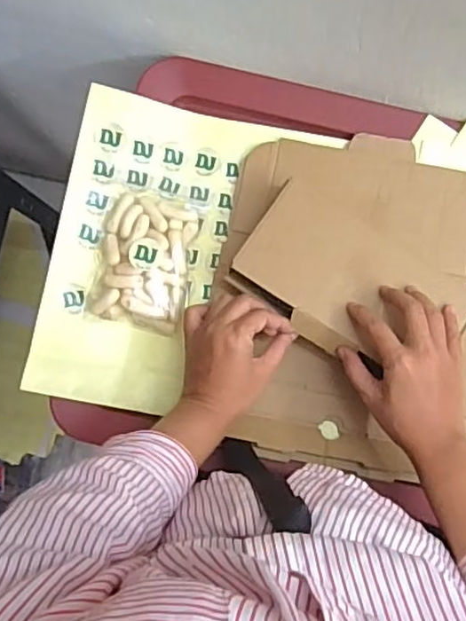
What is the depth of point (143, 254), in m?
0.541
